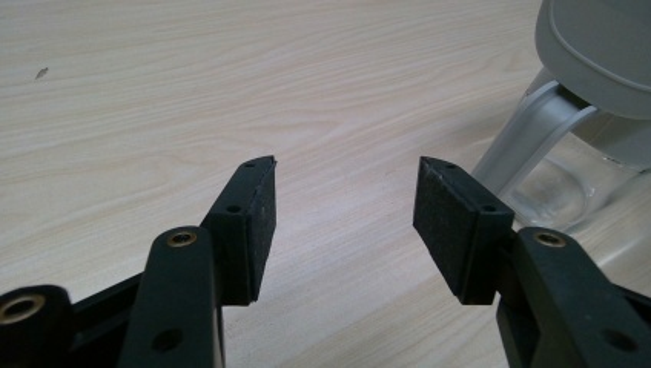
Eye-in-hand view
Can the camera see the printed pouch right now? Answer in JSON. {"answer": false}
